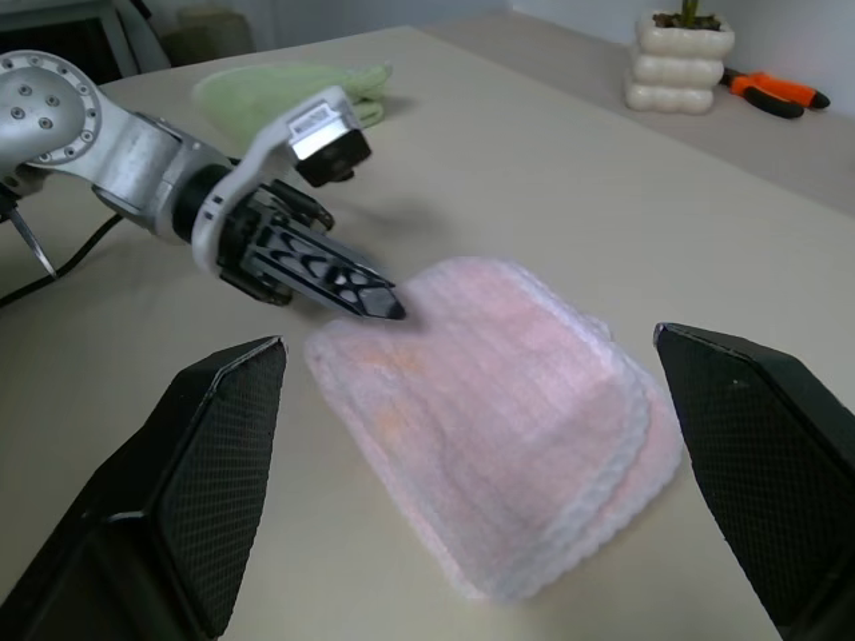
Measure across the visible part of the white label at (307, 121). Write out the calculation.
True size ≈ 2.2 cm
Opposite edges: (291, 130), (330, 110)
Size in the image = √((330 − 291)² + (130 − 110)²) = 44 px
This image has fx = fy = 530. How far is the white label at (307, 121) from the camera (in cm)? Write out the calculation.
Distance from the camera = focal length × true size / size in the image = 530 × 2.2 / 44 = 26.5 cm
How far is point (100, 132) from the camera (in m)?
0.270
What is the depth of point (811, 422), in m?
0.063
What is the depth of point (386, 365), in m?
0.287
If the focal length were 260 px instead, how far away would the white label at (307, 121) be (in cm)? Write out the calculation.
Distance from the camera = focal length × true size / size in the image = 260 × 2.2 / 44 = 13.0 cm
